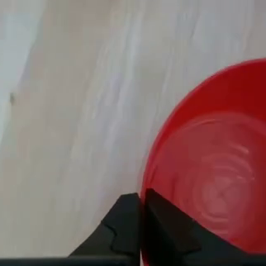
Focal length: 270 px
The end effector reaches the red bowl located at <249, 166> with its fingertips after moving 6 centimetres to the right, 0 centimetres up and 3 centimetres forward.
